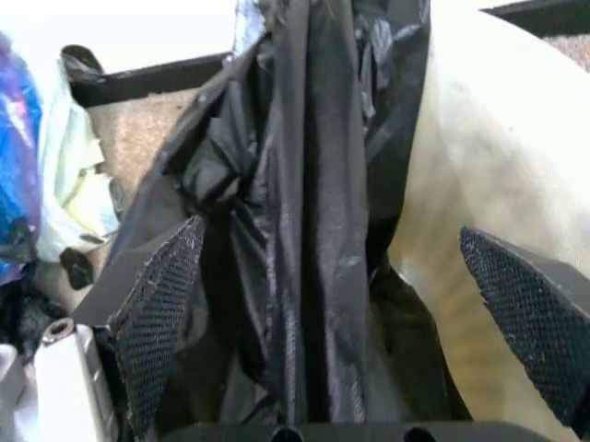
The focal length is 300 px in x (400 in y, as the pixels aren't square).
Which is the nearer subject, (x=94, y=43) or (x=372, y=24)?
(x=372, y=24)

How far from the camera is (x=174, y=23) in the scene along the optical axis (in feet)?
1.579

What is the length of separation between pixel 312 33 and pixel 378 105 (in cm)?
5.7

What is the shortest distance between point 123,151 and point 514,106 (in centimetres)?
61.5

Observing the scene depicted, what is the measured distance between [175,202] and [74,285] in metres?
0.456

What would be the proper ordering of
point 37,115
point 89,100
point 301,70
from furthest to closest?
point 89,100
point 37,115
point 301,70

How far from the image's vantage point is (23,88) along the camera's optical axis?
0.466m

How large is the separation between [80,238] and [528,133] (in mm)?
579

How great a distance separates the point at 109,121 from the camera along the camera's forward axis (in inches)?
23.79

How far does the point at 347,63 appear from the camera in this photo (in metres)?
0.147

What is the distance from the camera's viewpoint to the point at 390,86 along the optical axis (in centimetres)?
18.3

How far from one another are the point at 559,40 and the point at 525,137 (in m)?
0.415

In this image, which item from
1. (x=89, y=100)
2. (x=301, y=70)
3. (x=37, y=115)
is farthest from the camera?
(x=89, y=100)

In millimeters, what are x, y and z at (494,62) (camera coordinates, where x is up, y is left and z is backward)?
(65, -111, -160)

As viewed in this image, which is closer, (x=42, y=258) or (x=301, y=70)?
(x=301, y=70)

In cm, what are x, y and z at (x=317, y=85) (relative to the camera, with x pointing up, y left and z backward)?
(5.1, -1.3, -14.7)

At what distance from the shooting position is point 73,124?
0.519 m

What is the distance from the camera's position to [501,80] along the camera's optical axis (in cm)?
15.8

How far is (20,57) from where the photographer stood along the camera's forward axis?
1.612ft

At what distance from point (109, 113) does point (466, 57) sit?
65.4 centimetres

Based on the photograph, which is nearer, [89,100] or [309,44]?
[309,44]

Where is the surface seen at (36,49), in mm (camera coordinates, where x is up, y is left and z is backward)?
(236, 459, -537)

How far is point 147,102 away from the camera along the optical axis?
1.956 feet
